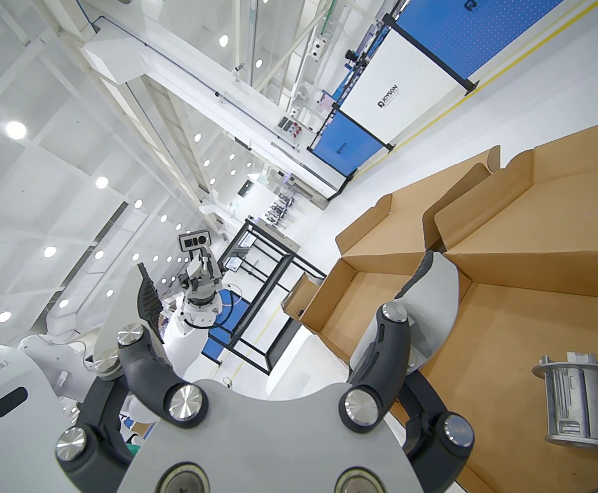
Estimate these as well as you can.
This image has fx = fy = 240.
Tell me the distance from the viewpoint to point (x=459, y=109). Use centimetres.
248.3 cm
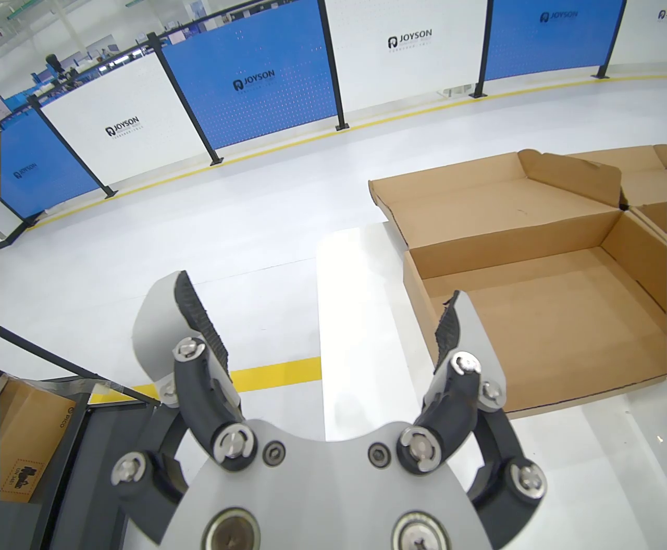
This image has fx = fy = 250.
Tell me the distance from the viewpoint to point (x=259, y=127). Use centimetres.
269.6 cm
